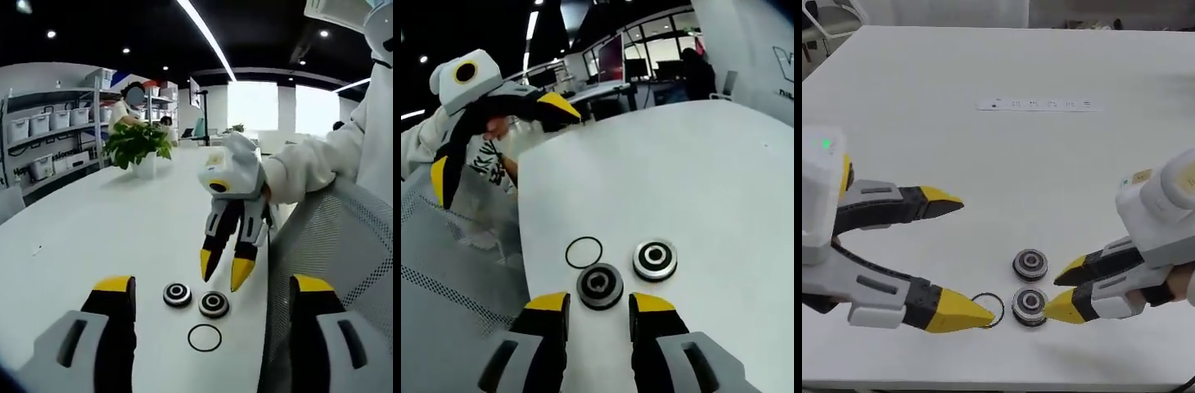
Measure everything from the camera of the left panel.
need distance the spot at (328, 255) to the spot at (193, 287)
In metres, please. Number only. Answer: 0.22
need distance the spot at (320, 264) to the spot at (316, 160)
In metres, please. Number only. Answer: 0.17
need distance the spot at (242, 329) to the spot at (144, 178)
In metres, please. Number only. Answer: 0.82
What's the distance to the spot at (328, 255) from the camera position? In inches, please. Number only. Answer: 7
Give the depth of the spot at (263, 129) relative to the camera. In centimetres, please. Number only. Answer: 496
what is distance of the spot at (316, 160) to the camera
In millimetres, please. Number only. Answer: 239
